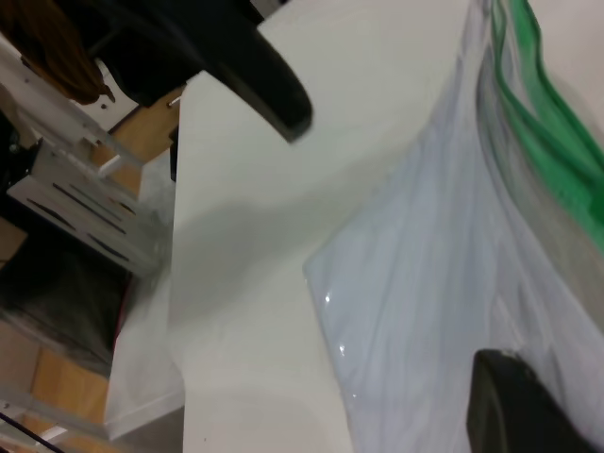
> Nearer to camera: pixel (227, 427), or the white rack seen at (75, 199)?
pixel (227, 427)
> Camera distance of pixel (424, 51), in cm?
44.8 cm
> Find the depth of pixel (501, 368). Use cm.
11.2 cm
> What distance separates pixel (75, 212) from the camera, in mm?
1004 mm
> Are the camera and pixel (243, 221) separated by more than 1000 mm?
no
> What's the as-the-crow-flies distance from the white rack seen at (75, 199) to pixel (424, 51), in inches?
30.1 in
